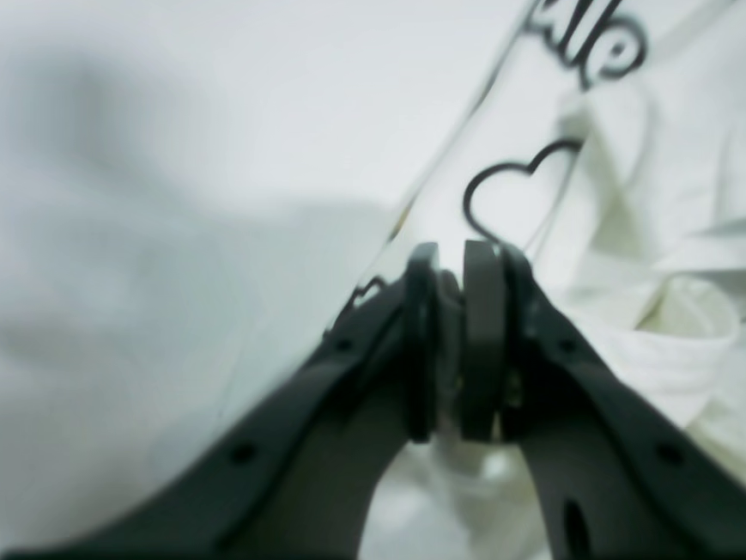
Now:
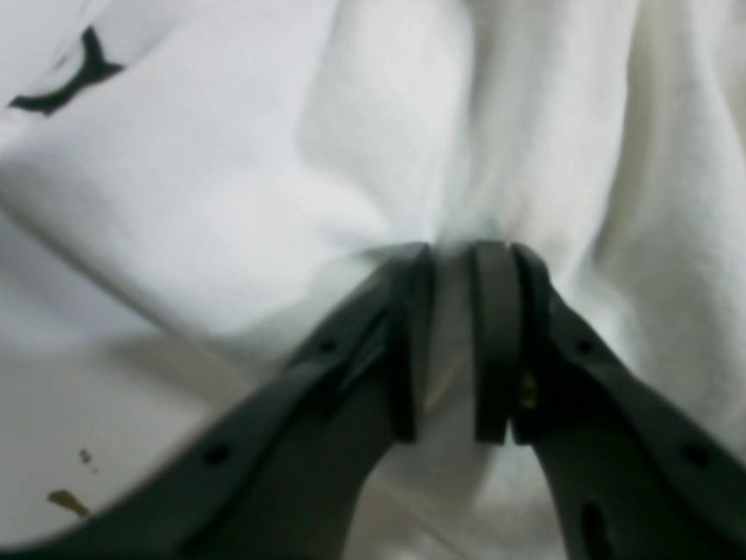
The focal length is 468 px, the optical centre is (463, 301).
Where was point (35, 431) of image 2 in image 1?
out of view
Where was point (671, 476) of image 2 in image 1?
on the gripper
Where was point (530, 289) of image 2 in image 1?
on the gripper
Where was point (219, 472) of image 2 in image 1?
on the gripper
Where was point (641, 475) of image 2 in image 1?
on the gripper
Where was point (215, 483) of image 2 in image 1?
on the gripper
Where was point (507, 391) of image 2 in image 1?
on the gripper
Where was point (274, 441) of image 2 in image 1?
on the gripper
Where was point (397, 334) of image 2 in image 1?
on the gripper
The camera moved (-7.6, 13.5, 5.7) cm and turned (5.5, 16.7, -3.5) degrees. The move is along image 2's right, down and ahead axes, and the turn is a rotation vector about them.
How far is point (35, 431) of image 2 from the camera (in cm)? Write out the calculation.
In image 1: out of view, so can't triangulate
Depth ≈ 9.9 cm
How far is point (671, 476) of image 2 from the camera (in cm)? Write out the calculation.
In image 1: it moves with the camera, so can't triangulate
Depth ≈ 5.7 cm
